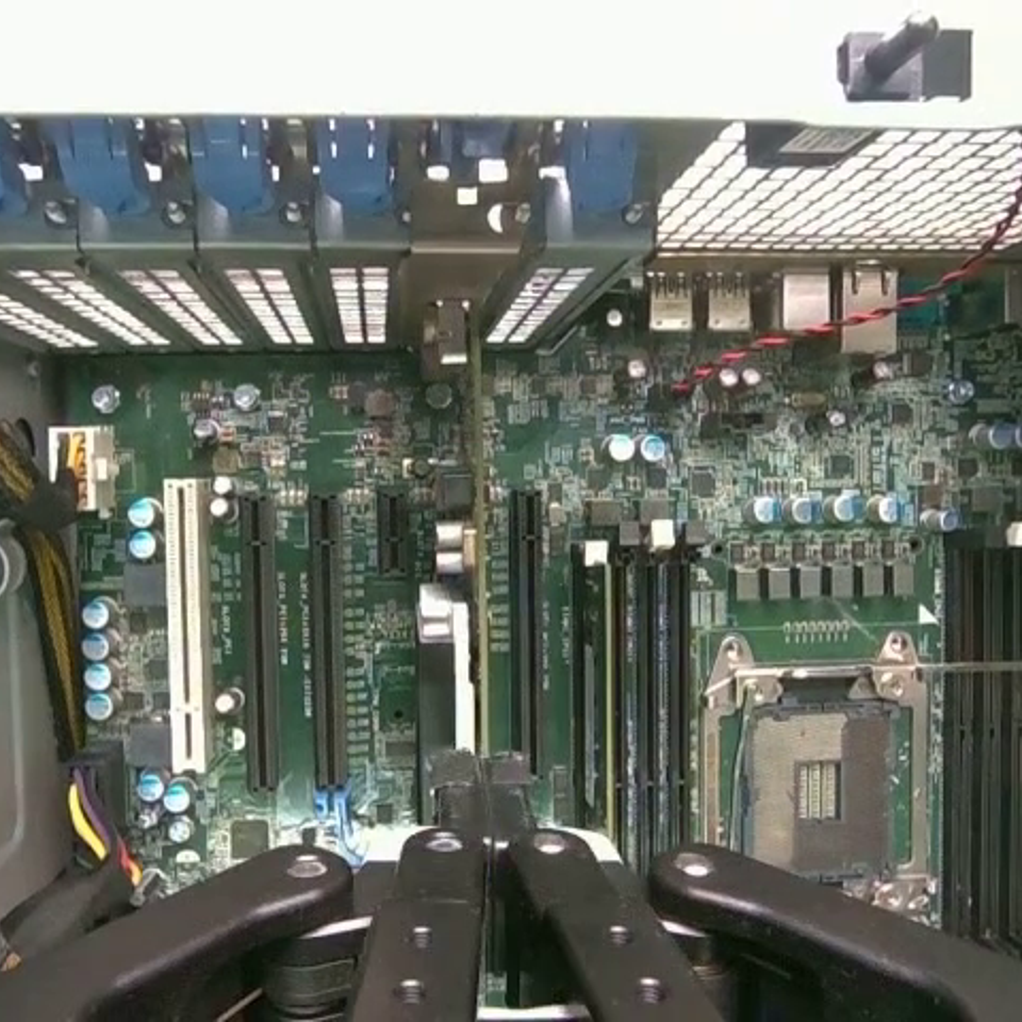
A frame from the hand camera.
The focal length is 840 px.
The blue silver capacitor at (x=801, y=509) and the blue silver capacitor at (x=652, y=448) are 5.1 cm apart.
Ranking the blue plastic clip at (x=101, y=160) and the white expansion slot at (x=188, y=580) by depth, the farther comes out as the white expansion slot.
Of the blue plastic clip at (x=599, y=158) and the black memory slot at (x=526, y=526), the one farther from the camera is the black memory slot.
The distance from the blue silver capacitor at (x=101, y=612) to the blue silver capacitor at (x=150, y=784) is 5.3 cm.
